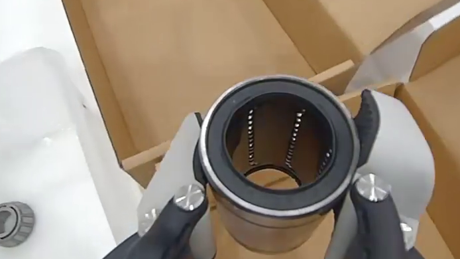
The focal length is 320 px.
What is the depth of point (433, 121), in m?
0.236
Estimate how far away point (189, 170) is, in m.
0.098
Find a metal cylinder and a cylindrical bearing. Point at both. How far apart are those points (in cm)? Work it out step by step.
Metal cylinder: at (278, 149), depth ≈ 14.0 cm
Cylindrical bearing: at (9, 222), depth ≈ 27.1 cm
Gap in the image plane ≈ 24.4 cm
Depth gap = 27.1 − 14.0 = 13.1 cm
Straight-line distance = √(gap in the image plane² + depth gap²) = √(24.4² + 13.1²) = 27.7 cm
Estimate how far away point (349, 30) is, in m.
0.279
